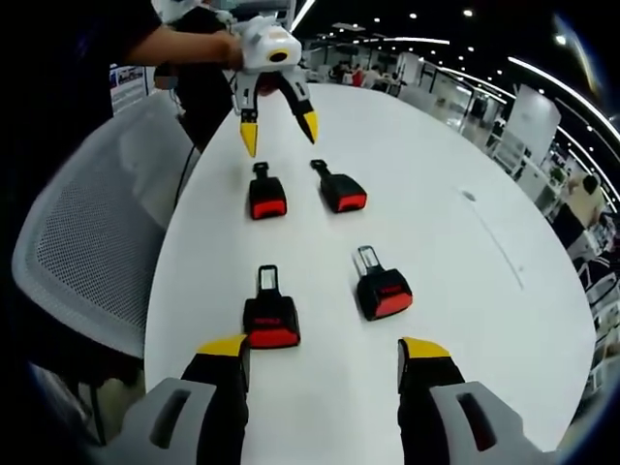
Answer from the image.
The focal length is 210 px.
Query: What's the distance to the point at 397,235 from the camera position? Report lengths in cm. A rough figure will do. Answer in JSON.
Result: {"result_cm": 28}
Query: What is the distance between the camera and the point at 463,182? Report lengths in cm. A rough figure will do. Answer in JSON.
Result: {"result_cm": 43}
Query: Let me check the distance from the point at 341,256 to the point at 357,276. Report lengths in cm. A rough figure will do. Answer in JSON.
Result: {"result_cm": 3}
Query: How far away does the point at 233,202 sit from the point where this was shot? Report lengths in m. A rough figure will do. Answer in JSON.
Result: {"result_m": 0.30}
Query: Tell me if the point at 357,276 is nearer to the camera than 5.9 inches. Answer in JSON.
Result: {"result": false}
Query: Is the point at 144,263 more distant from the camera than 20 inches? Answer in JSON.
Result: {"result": false}
